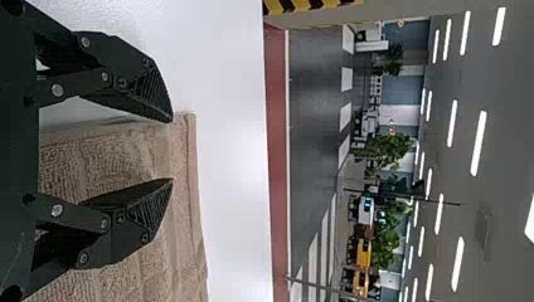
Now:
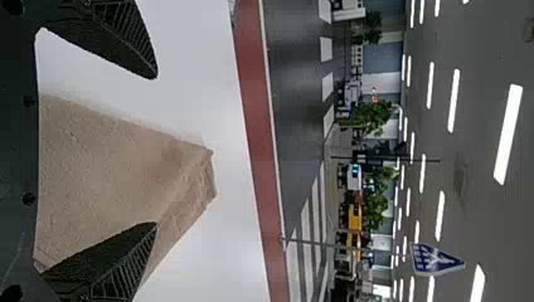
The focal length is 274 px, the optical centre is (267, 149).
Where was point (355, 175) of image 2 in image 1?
[367, 209]
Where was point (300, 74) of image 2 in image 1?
[319, 105]
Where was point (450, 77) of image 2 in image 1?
[475, 118]
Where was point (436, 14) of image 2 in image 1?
[461, 52]
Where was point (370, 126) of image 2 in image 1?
[386, 159]
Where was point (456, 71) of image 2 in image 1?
[482, 112]
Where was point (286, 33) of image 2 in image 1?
[309, 63]
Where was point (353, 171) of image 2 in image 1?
[365, 205]
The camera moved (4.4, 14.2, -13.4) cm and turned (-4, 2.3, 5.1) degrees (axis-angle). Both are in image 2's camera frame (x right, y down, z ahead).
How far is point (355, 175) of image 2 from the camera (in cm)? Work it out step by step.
Match in image 1: (367, 209)
Lens distortion: small
Without the rotation = (367, 209) rotated by (4, -2.3, -5.1) degrees = (358, 180)
Shift in y = 180 - 175 = 5 px, too small to triangulate
Depth: about 834.1 cm
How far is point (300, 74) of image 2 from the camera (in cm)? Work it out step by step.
Match in image 1: (319, 105)
Lens distortion: small
Without the rotation = (319, 105) rotated by (4, -2.3, -5.1) degrees = (303, 81)
Shift in y = 81 - 74 = 7 px, too small to triangulate
Depth: about 446.7 cm
